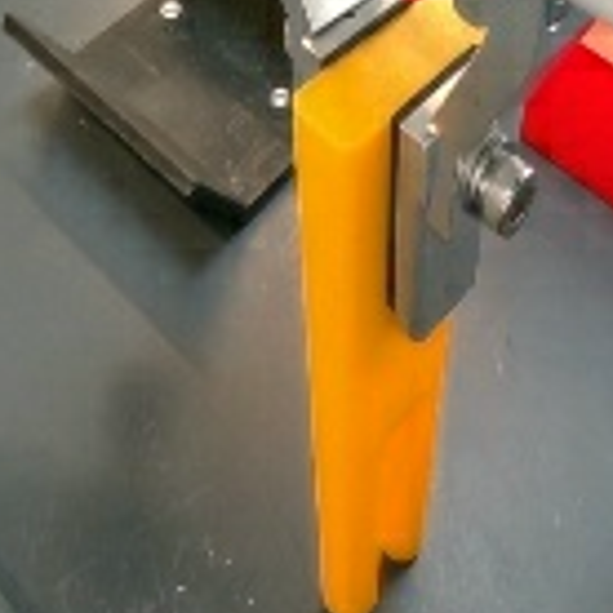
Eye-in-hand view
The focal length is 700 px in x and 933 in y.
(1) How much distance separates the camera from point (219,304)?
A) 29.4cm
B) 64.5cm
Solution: A
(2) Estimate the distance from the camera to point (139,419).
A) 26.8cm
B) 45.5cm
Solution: A
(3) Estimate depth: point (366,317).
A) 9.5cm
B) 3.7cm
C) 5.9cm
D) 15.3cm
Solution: D
